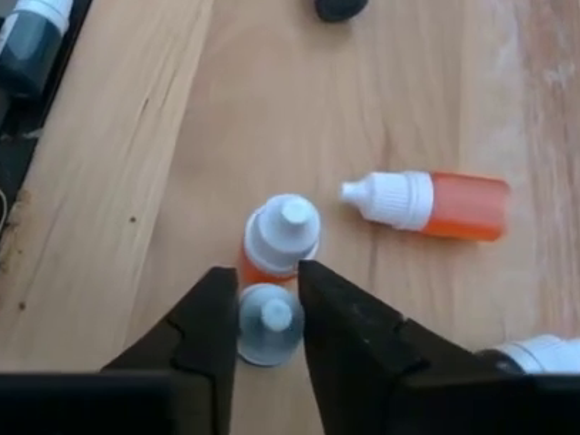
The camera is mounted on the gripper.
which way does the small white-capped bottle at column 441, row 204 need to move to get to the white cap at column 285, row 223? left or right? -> left
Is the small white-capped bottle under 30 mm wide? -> Yep.
